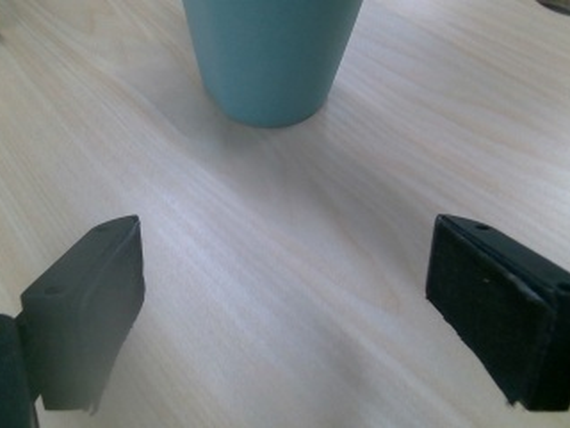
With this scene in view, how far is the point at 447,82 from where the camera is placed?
23.4 centimetres

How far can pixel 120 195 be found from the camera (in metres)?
0.174

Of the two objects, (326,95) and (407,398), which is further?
(326,95)

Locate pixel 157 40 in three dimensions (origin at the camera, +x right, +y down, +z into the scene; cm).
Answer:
(-8.0, -10.9, 23.5)

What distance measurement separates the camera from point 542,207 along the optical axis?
191mm

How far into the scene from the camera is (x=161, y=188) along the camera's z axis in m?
0.178

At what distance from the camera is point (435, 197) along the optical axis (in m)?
0.189

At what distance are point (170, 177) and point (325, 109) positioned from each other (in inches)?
3.62

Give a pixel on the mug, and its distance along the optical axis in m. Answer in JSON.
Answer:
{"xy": [271, 54], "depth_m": 0.161}

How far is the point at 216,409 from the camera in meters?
0.133

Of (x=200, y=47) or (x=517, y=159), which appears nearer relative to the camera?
(x=200, y=47)

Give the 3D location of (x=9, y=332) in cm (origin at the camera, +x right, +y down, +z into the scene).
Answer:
(-4.3, 1.9, 5.7)

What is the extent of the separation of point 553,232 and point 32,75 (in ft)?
0.924

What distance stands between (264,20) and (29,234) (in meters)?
0.133

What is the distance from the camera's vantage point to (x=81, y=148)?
0.609 feet

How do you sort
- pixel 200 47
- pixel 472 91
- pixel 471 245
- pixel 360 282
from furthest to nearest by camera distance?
pixel 472 91
pixel 200 47
pixel 360 282
pixel 471 245

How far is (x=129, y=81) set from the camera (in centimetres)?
21.4

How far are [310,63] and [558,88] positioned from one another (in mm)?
162
